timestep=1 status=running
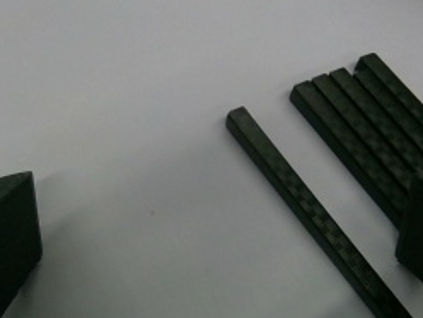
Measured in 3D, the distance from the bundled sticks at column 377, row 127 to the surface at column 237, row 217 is 5 centimetres.
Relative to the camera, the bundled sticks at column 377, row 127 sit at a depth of 11 centimetres.
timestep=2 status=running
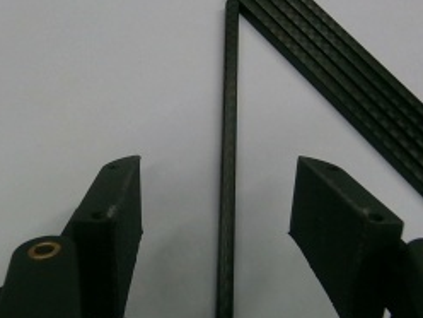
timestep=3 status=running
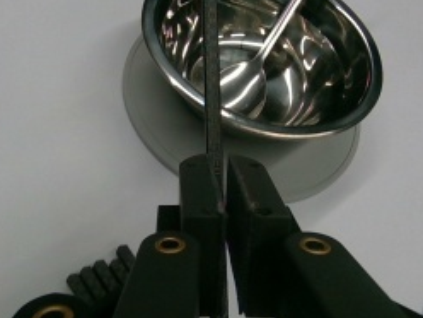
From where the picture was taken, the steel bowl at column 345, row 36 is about 24 centimetres away.
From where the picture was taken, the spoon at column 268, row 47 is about 24 centimetres away.
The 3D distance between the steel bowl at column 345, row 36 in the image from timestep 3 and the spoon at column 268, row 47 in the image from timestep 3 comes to 5 centimetres.
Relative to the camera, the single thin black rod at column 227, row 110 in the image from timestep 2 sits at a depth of 15 centimetres.
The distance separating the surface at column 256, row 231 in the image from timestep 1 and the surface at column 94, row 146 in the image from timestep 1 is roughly 5 centimetres.
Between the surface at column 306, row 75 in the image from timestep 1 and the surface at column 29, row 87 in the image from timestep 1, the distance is 9 centimetres.
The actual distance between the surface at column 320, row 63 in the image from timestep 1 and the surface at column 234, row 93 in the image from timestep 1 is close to 3 centimetres.
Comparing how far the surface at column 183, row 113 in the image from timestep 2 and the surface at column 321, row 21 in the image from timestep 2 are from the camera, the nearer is the surface at column 183, row 113 in the image from timestep 2.
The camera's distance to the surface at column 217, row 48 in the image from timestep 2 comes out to 16 centimetres.
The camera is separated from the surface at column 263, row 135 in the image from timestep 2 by 14 centimetres.
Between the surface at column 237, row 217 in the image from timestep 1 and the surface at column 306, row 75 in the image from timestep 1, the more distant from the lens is the surface at column 306, row 75 in the image from timestep 1.
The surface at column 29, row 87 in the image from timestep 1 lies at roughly 12 centimetres from the camera.
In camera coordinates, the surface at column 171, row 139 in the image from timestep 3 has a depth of 21 centimetres.
